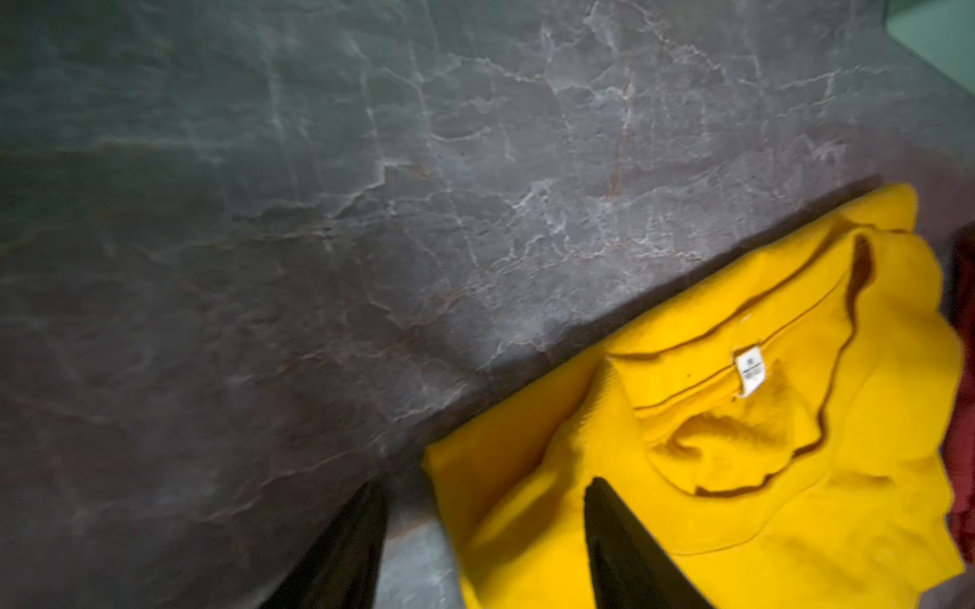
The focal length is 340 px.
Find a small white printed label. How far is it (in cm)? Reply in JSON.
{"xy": [749, 362], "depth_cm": 13.9}
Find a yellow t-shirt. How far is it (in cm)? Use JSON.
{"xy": [787, 489], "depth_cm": 15.2}
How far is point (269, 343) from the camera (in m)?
0.085
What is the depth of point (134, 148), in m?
0.073
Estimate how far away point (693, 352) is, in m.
0.127
